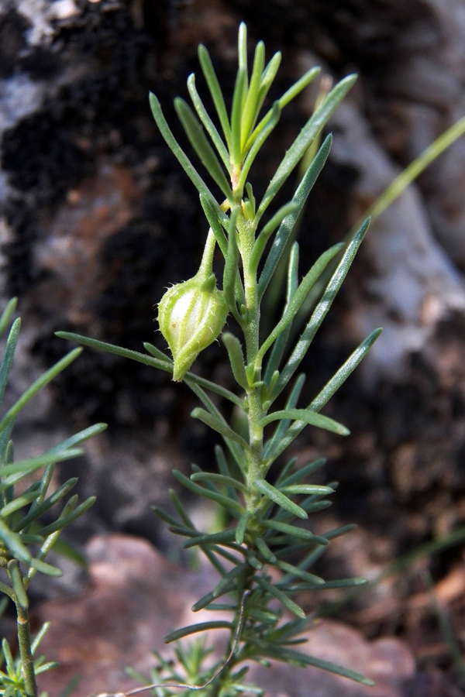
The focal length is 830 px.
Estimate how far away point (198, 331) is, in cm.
5.7
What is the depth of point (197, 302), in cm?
5.7
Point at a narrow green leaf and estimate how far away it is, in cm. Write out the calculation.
Location: (148, 362)
Endpoints: (56, 331), (242, 403)
Size in pixels = sqrt((242 - 56)**2 + (403 - 331)**2) = 199 px
Real size ~ 1.3 cm
Distance from the camera = focal length * real size / size in pixels = 830 * 1.3 / 199 = 5.4 cm
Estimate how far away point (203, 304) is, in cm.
5.6
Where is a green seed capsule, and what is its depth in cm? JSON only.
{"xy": [191, 319], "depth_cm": 5.7}
